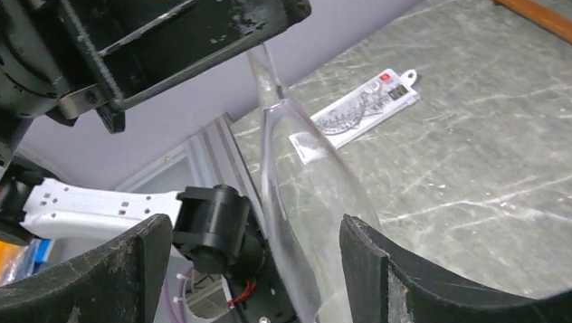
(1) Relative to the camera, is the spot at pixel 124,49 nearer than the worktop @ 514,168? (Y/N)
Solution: Y
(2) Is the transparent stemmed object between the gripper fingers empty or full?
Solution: The transparent stemmed object appears to be empty.
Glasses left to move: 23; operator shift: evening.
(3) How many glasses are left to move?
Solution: 23 glasses
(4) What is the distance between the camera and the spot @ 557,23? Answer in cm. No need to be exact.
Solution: 51 cm
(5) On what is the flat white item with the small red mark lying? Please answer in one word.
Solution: Worktop
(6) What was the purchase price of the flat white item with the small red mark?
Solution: The purchase price of that item cannot be determined from the photo.
